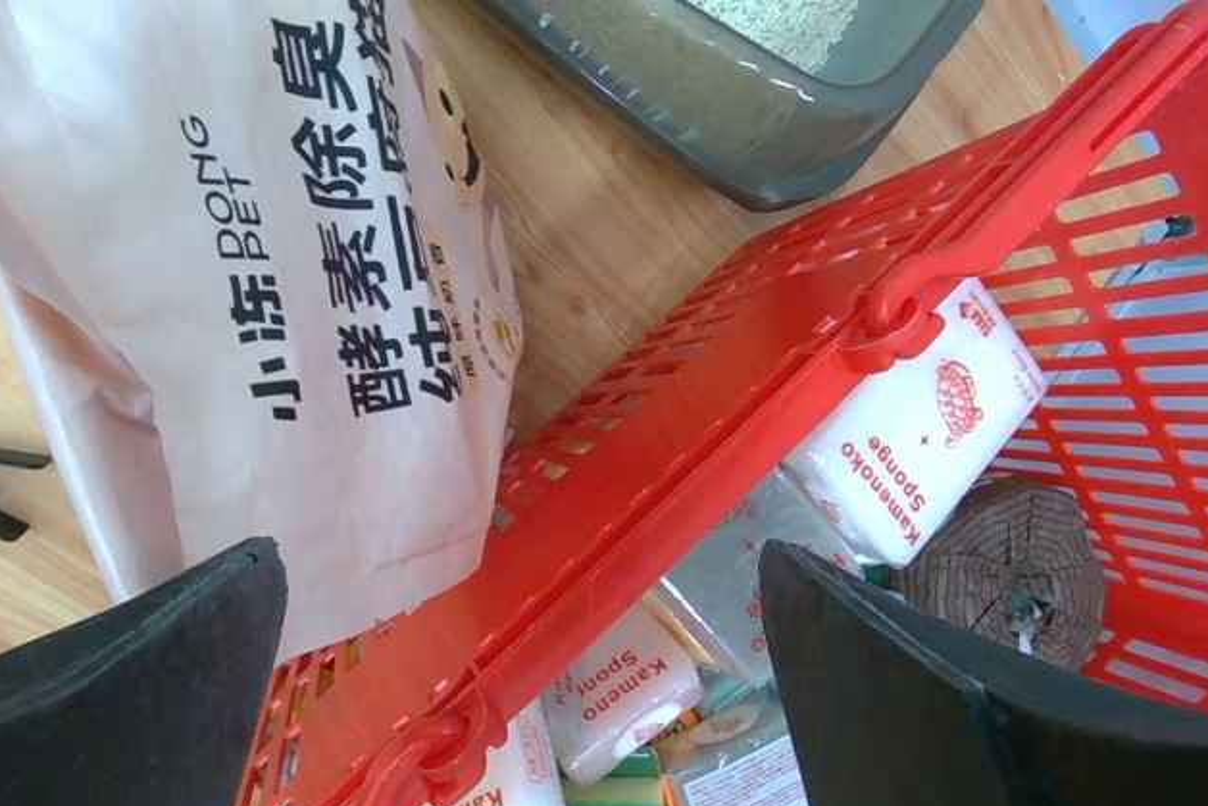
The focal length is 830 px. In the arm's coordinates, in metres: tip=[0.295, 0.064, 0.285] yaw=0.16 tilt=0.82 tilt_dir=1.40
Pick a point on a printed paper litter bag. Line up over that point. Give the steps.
Printed paper litter bag: at (202, 158)
Spot straight below the gripper: (415, 494)
Gap right in the image ~ -0.049 m
Gap up in the image ~ 0.081 m
Image right, in the arm's axes = (cos(yaw), sin(yaw)) = (cos(0.16), sin(0.16)) = (0.987, 0.159)
Image up, in the arm's axes = (-sin(yaw), cos(yaw)) = (-0.159, 0.987)
Move = gap right * image right + gap up * image up = -0.049 * (0.987, 0.159) + 0.081 * (-0.159, 0.987) = (-0.061, 0.072) m
New position = tip + move = (0.295, 0.064) + (-0.061, 0.072) = (0.234, 0.136) m
Length of the move = sqrt((-0.061)**2 + 0.072**2) = 0.094 m
Lined up before the move (within 0.02 m)? 0.094 >= 0.02, so no
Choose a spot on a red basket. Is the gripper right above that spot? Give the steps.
Red basket: at (1183, 327)
Spot straight below the gripper: (415, 494)
Gap right in the image ~ 0.287 m
Gap up in the image ~ 0.046 m
Image right, in the arm's axes = (cos(yaw), sin(yaw)) = (cos(0.16), sin(0.16)) = (0.987, 0.159)
Image up, in the arm's axes = (-sin(yaw), cos(yaw)) = (-0.159, 0.987)
Move = gap right * image right + gap up * image up = 0.287 * (0.987, 0.159) + 0.046 * (-0.159, 0.987) = (0.276, 0.091) m
New position = tip + move = (0.295, 0.064) + (0.276, 0.091) = (0.571, 0.155) m
Length of the move = sqrt(0.276**2 + 0.091**2) = 0.291 m
Lined up (within 0.02 m)? 0.291 >= 0.02, so no
